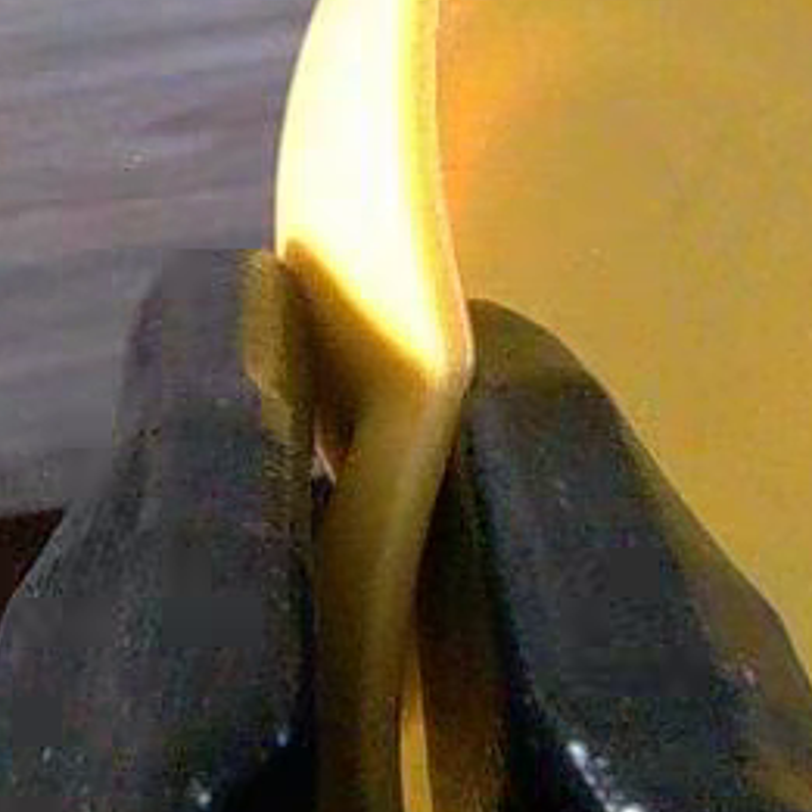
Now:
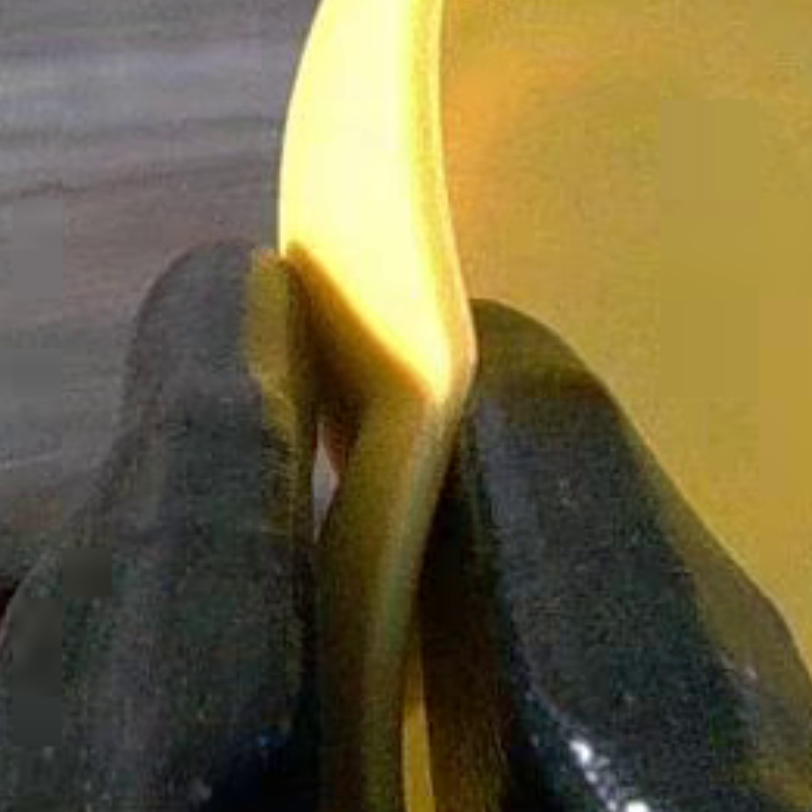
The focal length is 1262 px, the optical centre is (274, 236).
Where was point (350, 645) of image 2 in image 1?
on the gripper
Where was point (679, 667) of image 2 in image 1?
on the gripper
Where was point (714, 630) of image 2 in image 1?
on the gripper
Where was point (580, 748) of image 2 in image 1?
on the gripper
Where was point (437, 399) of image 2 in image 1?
moved
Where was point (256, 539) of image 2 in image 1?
on the gripper
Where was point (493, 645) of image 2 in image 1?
on the gripper
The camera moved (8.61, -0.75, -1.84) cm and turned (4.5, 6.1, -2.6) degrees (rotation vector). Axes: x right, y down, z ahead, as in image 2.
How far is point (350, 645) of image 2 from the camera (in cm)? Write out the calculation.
Same point in image 1: it moves with the camera, so can't triangulate
Estimated depth ~ 7.4 cm
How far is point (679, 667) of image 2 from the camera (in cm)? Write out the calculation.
Same point in image 1: it moves with the camera, so can't triangulate
Estimated depth ~ 5.9 cm
